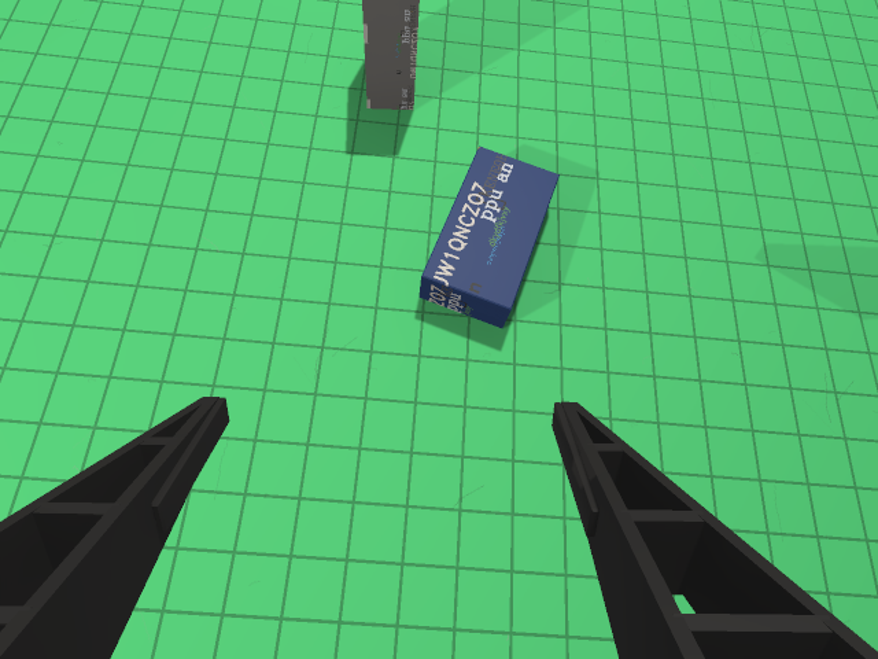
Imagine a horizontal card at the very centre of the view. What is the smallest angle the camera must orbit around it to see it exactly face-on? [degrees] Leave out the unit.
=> 23
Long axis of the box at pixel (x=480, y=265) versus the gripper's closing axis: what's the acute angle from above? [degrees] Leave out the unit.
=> 70
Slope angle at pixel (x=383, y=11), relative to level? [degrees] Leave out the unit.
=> 90
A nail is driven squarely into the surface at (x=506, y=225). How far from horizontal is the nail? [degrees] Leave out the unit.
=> 90
